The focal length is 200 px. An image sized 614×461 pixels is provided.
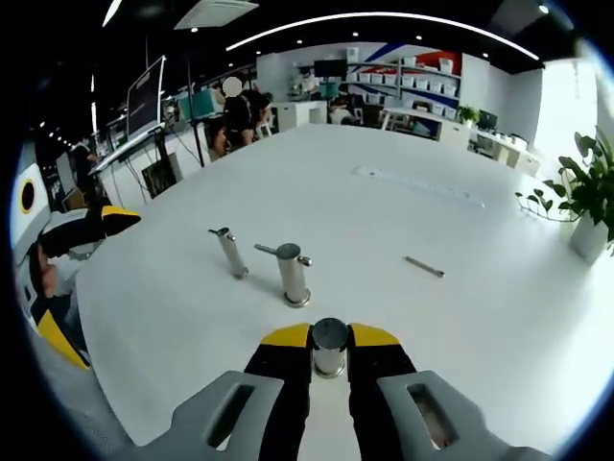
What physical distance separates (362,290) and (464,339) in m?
0.12

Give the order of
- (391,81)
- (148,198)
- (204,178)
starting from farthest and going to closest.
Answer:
(391,81) → (148,198) → (204,178)

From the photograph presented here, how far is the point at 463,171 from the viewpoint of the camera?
476 millimetres

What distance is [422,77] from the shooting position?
3.35 m

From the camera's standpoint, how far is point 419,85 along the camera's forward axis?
3.50 metres

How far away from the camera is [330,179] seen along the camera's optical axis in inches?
15.78

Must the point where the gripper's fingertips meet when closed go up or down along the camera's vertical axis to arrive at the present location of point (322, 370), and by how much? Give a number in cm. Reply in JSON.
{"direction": "down", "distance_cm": 3.6}

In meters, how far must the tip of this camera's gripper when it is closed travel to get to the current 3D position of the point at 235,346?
0.09

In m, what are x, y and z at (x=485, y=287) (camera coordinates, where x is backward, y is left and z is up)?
(-0.181, -0.204, -0.066)

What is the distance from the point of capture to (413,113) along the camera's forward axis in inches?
98.07

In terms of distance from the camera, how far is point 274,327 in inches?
6.57

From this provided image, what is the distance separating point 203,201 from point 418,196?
41.8 cm

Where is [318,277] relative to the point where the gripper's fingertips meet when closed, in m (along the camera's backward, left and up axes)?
(-0.087, 0.005, 0.016)

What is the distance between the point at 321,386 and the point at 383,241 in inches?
7.34

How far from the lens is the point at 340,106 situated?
3.73 metres

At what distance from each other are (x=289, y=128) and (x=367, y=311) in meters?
3.54

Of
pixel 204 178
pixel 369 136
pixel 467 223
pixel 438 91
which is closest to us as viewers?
pixel 467 223

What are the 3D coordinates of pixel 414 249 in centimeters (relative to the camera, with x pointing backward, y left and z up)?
(-23.9, -12.1, -1.9)

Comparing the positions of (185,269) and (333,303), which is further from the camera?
(185,269)

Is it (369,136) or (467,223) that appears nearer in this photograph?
(467,223)

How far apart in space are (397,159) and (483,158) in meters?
0.55

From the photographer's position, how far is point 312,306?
18.5 cm

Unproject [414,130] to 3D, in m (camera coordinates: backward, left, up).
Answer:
(-3.832, -2.164, 2.368)

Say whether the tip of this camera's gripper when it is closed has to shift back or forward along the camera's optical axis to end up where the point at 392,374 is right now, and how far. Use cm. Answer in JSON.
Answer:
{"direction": "back", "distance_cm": 6.8}

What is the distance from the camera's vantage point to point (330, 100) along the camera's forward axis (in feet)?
11.21

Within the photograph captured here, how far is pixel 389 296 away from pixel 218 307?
176 mm

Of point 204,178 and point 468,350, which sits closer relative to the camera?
point 468,350
